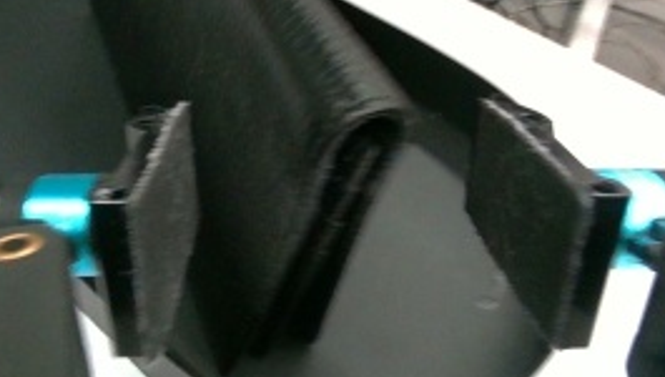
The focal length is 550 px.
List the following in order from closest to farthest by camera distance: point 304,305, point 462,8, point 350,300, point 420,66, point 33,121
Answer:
point 304,305, point 350,300, point 33,121, point 420,66, point 462,8

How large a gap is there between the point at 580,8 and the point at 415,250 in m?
1.565

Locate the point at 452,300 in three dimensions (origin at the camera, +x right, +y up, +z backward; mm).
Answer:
(38, -36, -178)

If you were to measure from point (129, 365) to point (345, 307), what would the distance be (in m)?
0.065

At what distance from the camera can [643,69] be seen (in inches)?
59.27

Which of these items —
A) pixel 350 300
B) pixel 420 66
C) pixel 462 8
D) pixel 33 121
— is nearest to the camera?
pixel 350 300

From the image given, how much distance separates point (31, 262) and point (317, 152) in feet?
0.199

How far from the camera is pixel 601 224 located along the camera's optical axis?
8.1 cm

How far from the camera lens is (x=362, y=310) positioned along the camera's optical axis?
17.0cm

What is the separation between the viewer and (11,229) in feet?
0.237

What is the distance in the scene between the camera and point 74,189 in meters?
0.084

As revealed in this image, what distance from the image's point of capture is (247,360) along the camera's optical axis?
151 mm

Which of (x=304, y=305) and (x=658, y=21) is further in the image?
(x=658, y=21)

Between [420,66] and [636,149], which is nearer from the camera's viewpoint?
[420,66]

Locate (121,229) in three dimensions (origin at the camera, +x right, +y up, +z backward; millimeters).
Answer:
(-30, -6, -75)

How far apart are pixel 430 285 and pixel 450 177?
50mm

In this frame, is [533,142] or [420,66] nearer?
[533,142]

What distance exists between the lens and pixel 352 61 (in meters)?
0.120

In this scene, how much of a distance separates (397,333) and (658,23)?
186.4 centimetres

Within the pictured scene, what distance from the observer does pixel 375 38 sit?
0.761 feet

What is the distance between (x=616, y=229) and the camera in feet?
0.267

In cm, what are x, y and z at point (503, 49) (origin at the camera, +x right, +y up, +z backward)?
(9.1, 7.6, -30.0)
